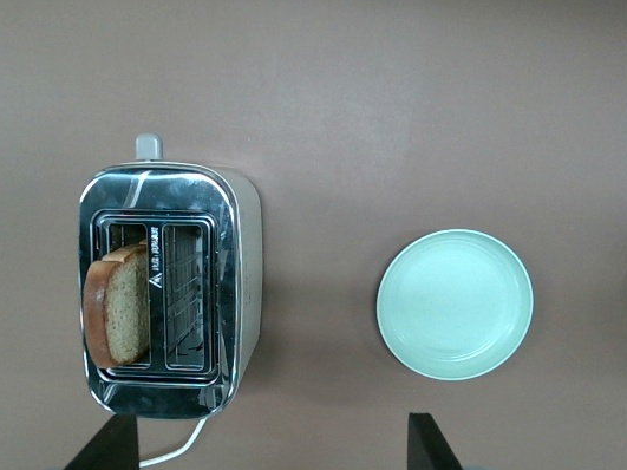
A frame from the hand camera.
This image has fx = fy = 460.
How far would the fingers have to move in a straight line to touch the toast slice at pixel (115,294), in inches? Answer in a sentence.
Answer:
The separation between the fingertips and the toast slice at pixel (115,294) measures 11.2 in.
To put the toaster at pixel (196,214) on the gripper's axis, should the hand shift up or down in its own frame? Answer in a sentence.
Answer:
To aim directly at the toaster at pixel (196,214), the end effector must shift, in its own frame, up.
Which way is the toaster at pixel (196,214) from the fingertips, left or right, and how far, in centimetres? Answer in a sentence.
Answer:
Compared with the fingertips, the toaster at pixel (196,214) sits off to the side by 8.7 cm left.
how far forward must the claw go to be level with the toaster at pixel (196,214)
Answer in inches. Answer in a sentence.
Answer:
The fingertips would draw level with the toaster at pixel (196,214) after a forward move of 10.1 in.
